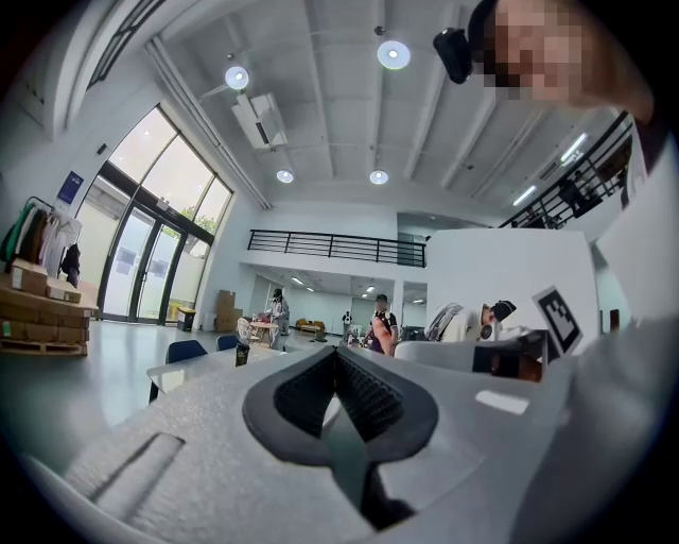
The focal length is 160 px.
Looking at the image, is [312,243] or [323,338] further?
[323,338]

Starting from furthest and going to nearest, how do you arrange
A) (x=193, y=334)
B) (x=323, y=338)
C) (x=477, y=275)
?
(x=323, y=338) > (x=193, y=334) > (x=477, y=275)

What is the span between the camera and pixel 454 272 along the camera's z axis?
3247 millimetres

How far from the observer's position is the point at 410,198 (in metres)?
5.357

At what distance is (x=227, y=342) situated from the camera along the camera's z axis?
1.236 m

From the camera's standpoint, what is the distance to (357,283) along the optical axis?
19.385 ft

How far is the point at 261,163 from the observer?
193.97 inches

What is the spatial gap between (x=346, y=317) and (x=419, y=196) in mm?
6078

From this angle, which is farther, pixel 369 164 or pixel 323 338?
pixel 323 338

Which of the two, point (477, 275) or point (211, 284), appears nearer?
point (477, 275)

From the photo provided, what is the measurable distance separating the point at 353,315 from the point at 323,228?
4.419 meters

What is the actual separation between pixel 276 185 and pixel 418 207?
569.9 cm

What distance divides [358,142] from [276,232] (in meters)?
4.090

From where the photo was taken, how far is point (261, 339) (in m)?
2.924

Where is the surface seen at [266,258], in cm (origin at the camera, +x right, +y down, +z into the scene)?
(-236.1, -35.9, 514.1)

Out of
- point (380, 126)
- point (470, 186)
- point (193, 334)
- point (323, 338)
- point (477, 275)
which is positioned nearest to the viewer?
point (477, 275)

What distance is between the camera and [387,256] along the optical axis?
4971mm

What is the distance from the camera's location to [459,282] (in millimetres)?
3047

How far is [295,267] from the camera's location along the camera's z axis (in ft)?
16.401

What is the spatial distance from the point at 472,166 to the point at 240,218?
7.964 meters

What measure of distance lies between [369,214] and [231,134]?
5.088 metres

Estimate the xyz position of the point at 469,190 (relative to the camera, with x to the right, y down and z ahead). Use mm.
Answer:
(5365, -3188, 5015)

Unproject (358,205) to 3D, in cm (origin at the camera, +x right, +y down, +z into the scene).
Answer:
(75.5, -228.5, 548.6)
